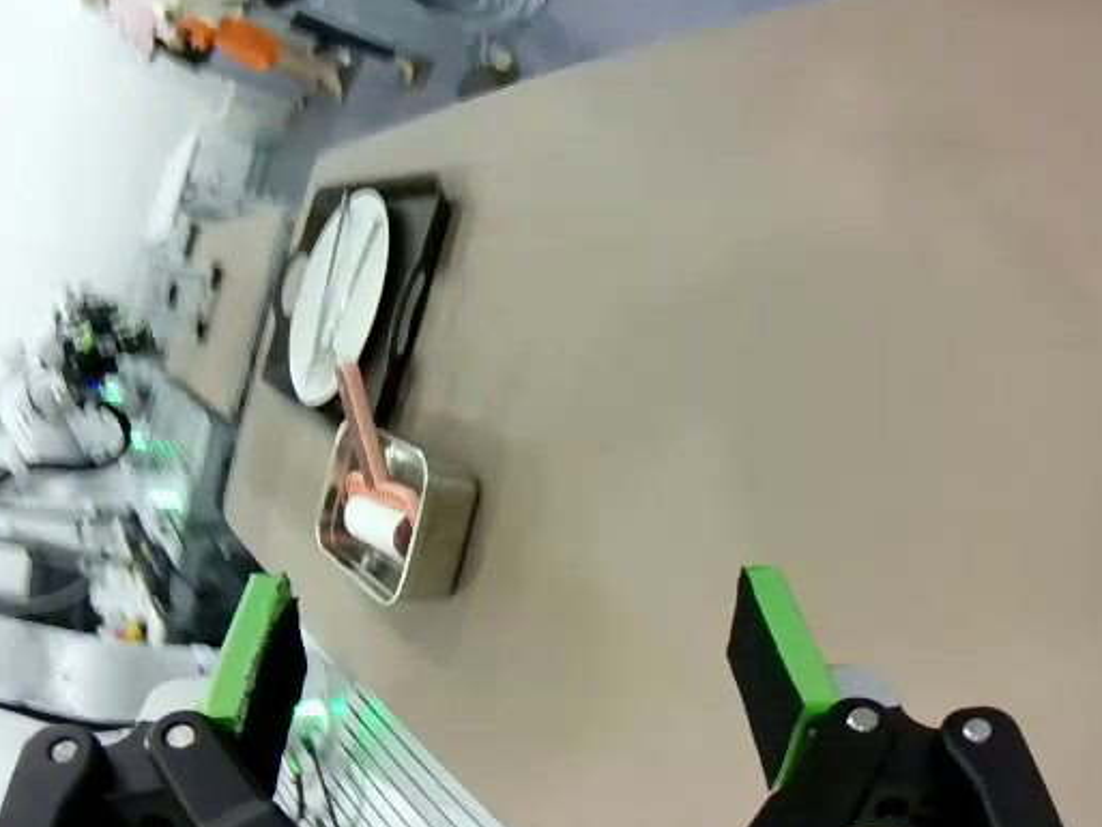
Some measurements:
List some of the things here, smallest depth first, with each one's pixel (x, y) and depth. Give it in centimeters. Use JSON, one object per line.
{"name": "metal square container", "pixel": [447, 495], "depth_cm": 58.4}
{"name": "white cylinder", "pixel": [385, 529], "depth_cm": 63.1}
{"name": "black tray", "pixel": [419, 213], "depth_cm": 79.8}
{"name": "white plate", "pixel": [323, 334], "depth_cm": 91.0}

